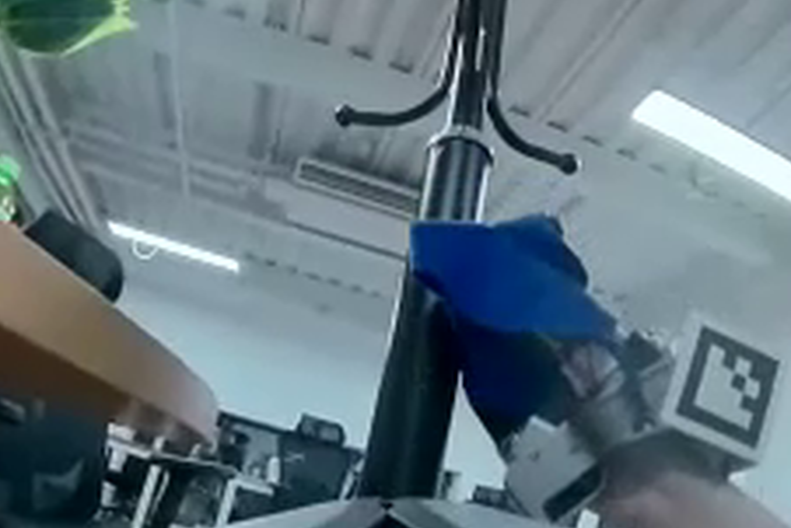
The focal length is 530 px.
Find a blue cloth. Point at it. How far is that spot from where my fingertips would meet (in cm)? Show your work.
Where the fingertips would meet: pixel (415, 483), depth ≈ 11.0 cm
Blue cloth: pixel (512, 284), depth ≈ 28.7 cm
Forward = object depth - fingertip depth = 28.7 - 11.0 = 17.7 cm
Right of the fingertips ≈ 6.6 cm
Down from the fingertips ≈ -2.9 cm
Distance = sqrt(forward^2 + right^2 + down^2) = sqrt(17.7^2 + 6.6^2 + (-2.9)^2) = 19.1 cm
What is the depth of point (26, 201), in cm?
410.2
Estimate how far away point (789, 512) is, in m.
2.518
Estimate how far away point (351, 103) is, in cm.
284.2
